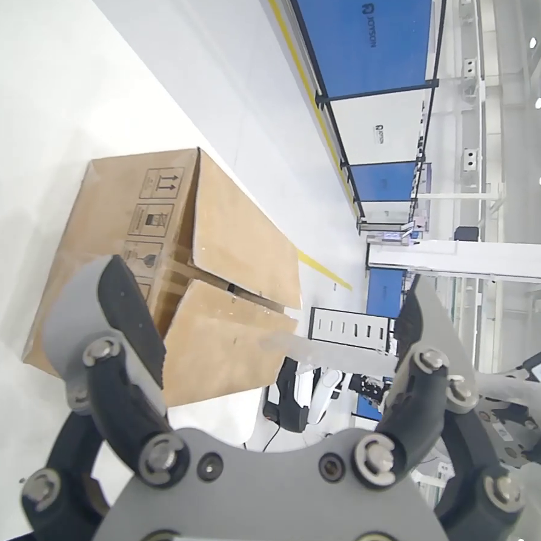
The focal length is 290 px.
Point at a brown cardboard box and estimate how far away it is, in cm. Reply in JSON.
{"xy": [215, 271], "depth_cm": 27.4}
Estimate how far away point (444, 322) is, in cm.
9.8
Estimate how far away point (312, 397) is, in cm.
229.3
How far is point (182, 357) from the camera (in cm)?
26.5
